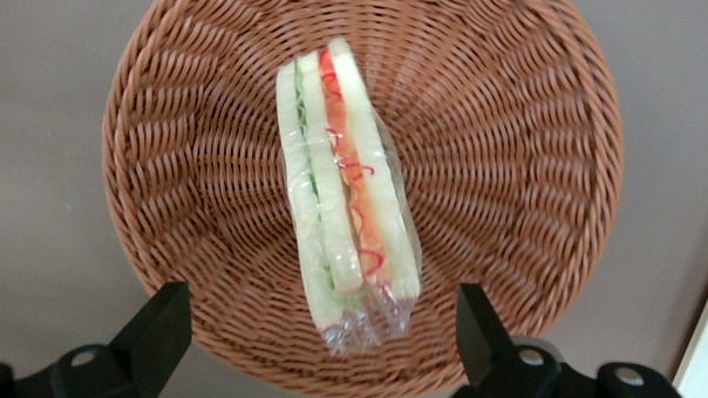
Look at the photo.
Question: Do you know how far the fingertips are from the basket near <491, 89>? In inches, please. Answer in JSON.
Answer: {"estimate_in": 6.9}

